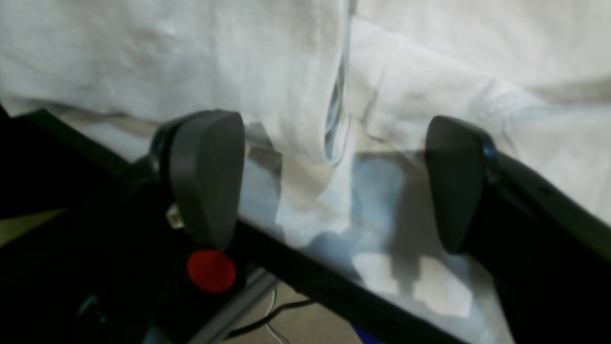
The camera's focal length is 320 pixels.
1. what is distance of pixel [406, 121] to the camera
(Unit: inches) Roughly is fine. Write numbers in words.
four inches
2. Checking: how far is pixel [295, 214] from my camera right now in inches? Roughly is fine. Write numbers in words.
five inches
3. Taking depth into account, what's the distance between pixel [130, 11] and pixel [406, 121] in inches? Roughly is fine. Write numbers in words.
five inches
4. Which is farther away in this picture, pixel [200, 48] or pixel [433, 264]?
pixel [200, 48]
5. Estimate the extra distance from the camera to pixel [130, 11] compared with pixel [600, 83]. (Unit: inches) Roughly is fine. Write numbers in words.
two inches
